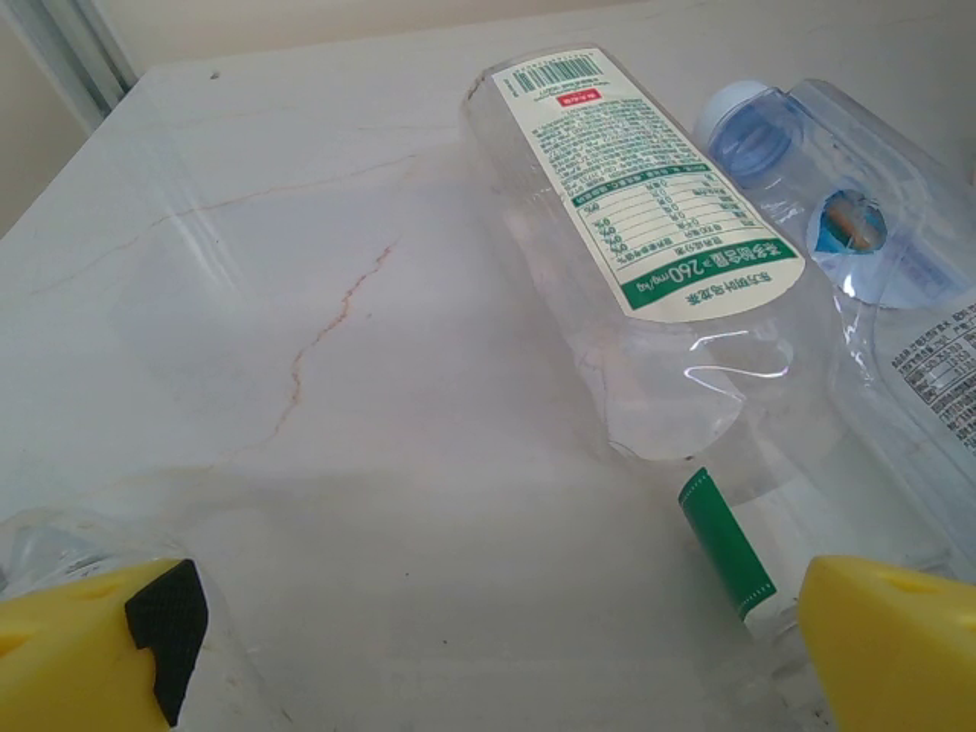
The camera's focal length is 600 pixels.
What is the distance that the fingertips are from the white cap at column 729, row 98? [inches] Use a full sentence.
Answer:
Distance from the claw tips to the white cap at column 729, row 98 is estimated at 7.6 inches.
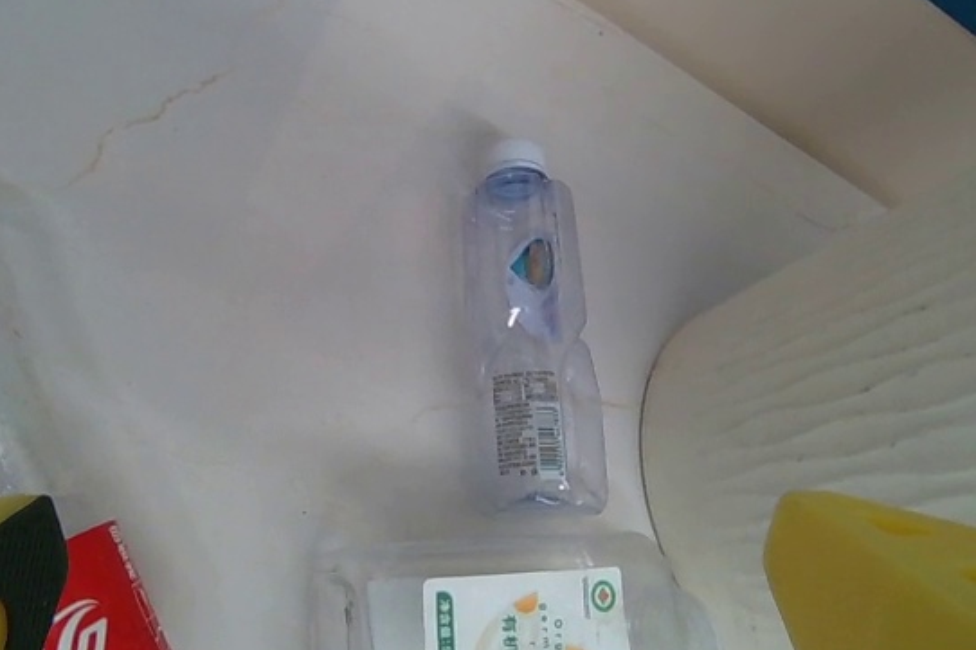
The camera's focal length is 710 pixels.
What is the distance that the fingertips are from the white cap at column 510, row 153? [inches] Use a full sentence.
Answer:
Distance from the claw tips to the white cap at column 510, row 153 is estimated at 11.2 inches.
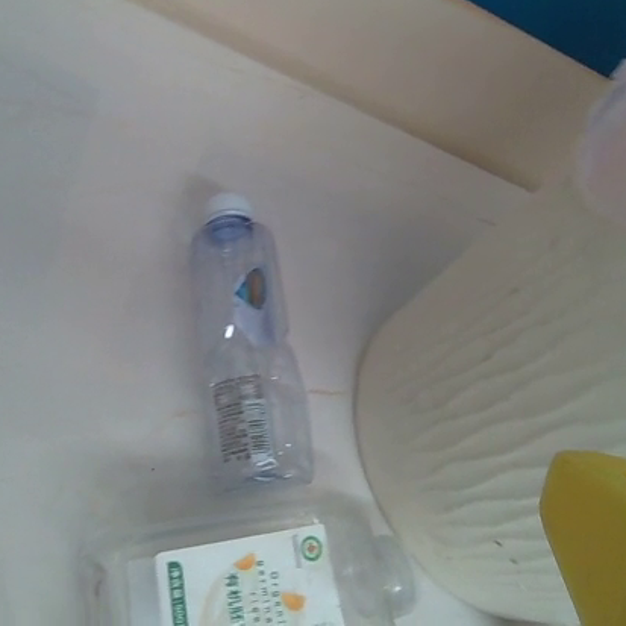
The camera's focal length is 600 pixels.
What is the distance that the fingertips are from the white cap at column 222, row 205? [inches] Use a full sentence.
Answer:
Distance from the claw tips to the white cap at column 222, row 205 is estimated at 11.6 inches.
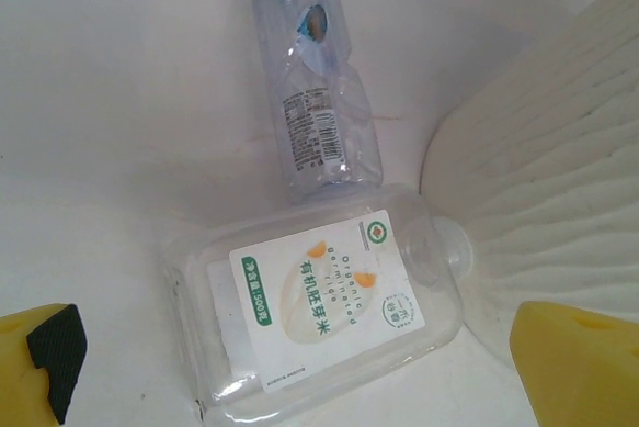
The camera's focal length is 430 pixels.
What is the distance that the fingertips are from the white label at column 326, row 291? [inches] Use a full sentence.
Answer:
Distance from the claw tips to the white label at column 326, row 291 is estimated at 4.2 inches.
